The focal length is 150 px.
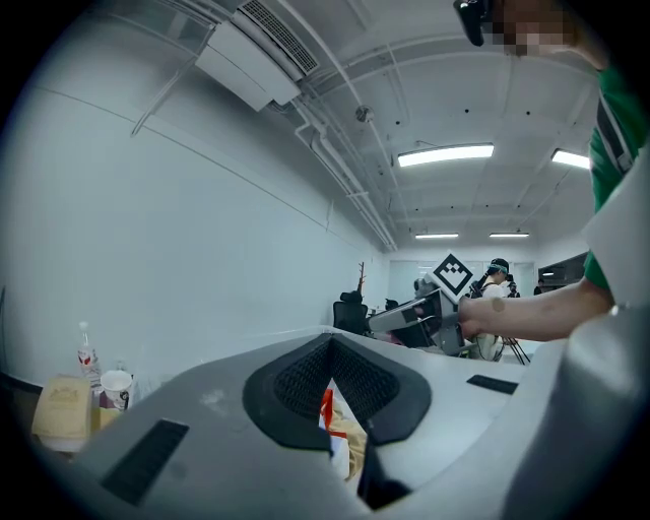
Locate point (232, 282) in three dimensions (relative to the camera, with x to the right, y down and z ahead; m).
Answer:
(-0.889, 0.221, 1.278)

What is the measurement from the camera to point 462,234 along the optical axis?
13.012 ft

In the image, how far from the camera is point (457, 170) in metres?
2.257

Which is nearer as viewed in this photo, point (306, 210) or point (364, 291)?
point (306, 210)

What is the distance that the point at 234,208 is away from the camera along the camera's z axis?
1278 mm

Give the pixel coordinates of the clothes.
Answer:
[340,439]

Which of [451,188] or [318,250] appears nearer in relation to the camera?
[318,250]

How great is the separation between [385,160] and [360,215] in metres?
1.435

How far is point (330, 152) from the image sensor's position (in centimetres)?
162.1

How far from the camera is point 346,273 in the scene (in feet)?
10.285

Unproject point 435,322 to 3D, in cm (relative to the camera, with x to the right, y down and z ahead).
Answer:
(16.8, 10.0, 20.4)

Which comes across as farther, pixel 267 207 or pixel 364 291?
pixel 364 291

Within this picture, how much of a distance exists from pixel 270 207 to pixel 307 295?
1268mm

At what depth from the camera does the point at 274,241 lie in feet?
5.556

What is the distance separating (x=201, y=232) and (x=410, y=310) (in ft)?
4.798

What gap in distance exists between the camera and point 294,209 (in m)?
1.931

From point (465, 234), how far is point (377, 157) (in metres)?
3.865

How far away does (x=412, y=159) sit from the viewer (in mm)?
1541
